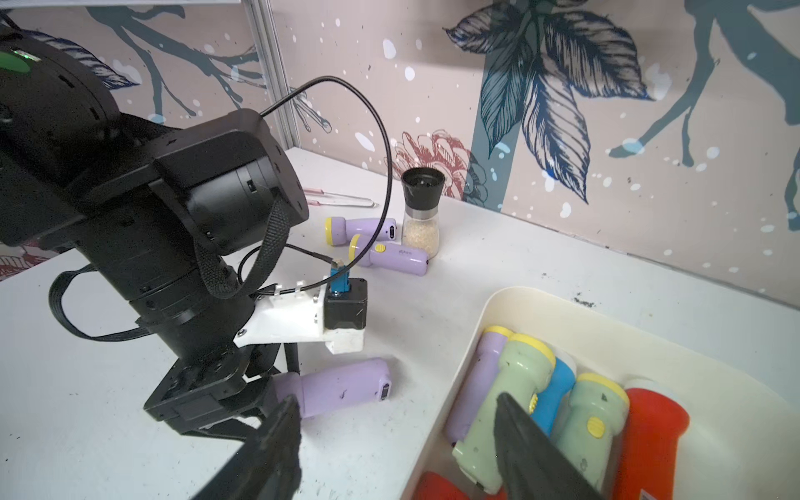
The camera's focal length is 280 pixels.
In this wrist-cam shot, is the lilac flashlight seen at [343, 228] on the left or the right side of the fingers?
left
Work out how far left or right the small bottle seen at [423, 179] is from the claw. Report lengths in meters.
right: 0.034 m
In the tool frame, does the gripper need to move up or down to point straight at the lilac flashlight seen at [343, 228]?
down
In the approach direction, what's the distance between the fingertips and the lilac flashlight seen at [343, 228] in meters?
about 0.369 m
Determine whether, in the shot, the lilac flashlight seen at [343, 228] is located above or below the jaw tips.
above
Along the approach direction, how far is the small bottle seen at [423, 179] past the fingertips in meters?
about 0.346 m
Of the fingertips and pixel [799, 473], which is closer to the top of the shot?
the fingertips
